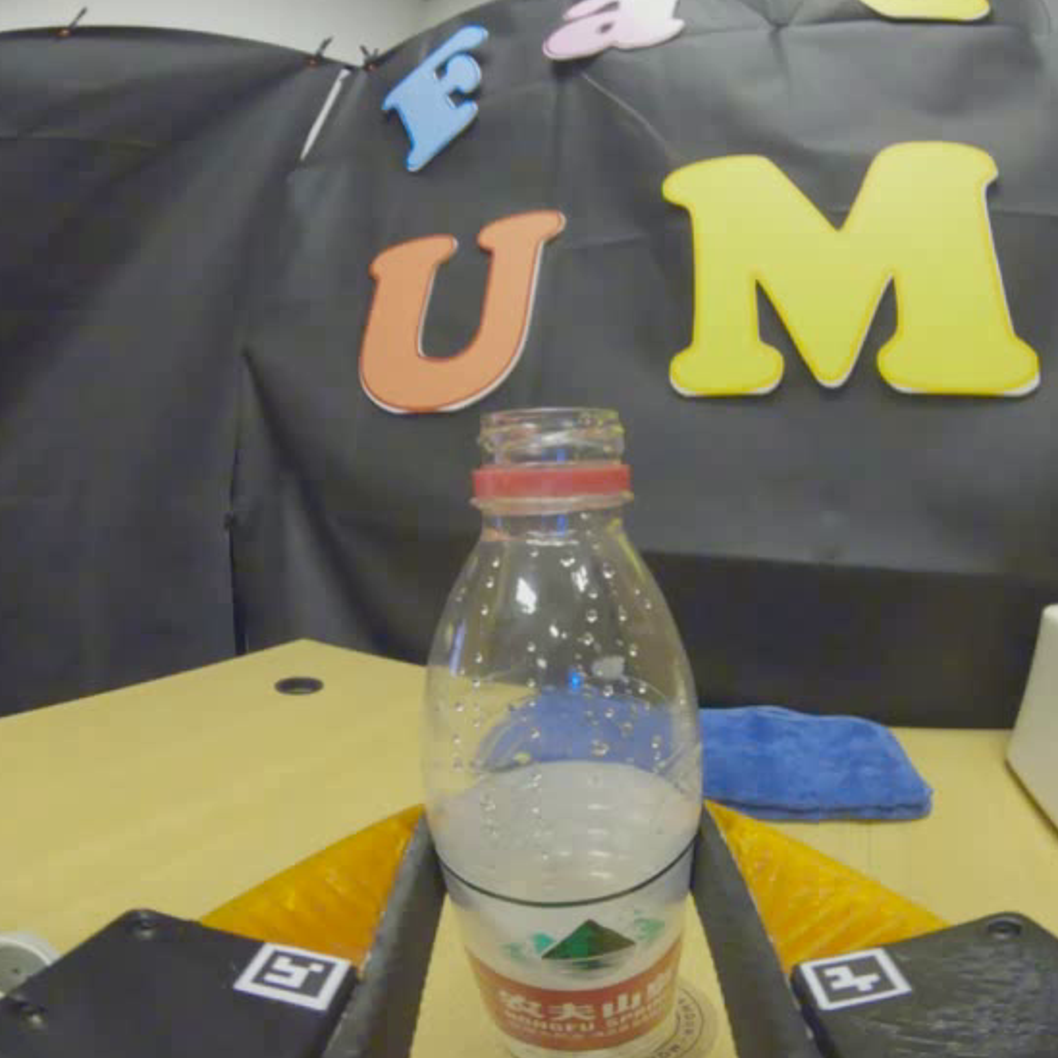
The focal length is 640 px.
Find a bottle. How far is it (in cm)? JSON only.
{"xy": [559, 673], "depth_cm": 11.2}
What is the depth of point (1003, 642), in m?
0.494
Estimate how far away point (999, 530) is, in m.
0.479
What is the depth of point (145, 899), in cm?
26.2
